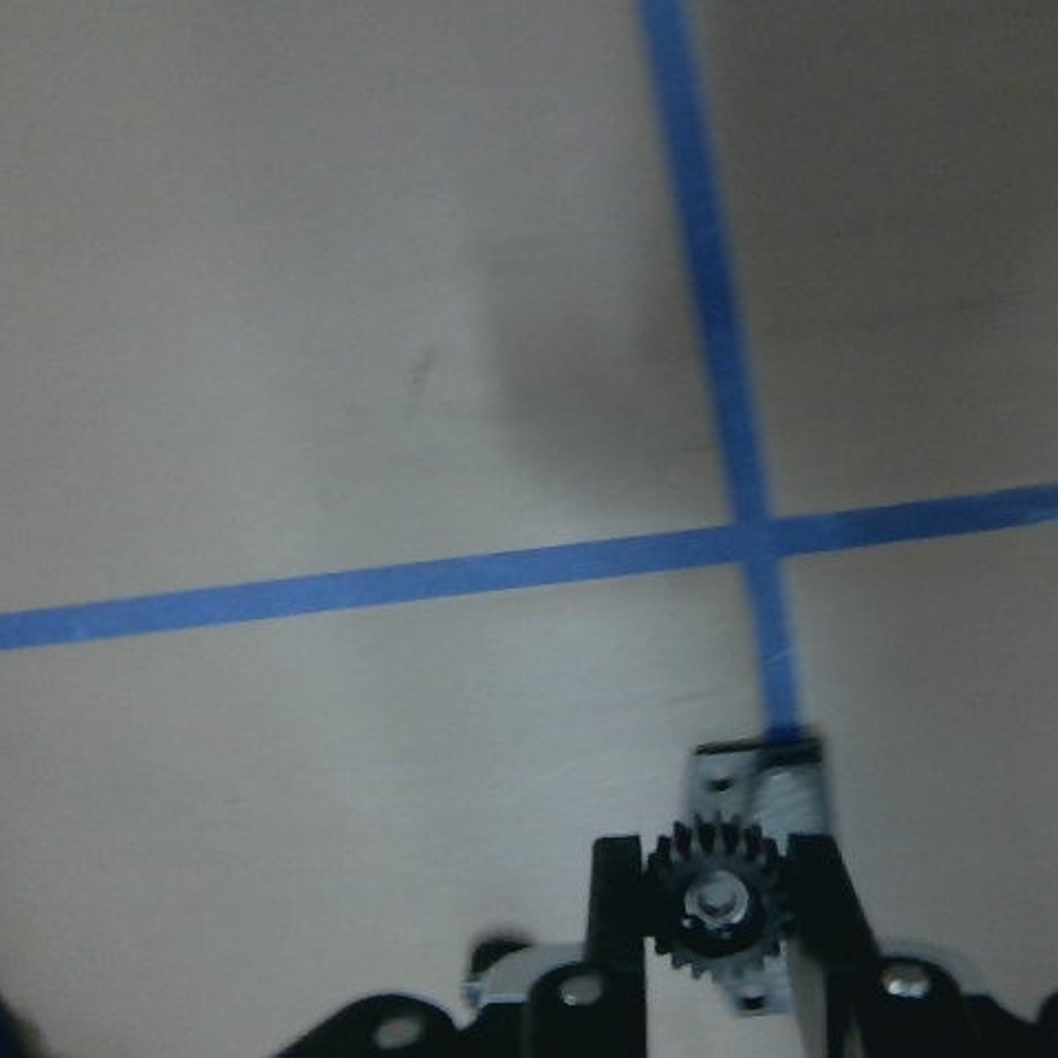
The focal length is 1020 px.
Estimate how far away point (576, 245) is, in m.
0.226
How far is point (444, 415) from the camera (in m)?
0.239
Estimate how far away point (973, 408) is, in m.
0.239
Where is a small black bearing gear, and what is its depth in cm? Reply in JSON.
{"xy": [719, 860], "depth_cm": 14.8}
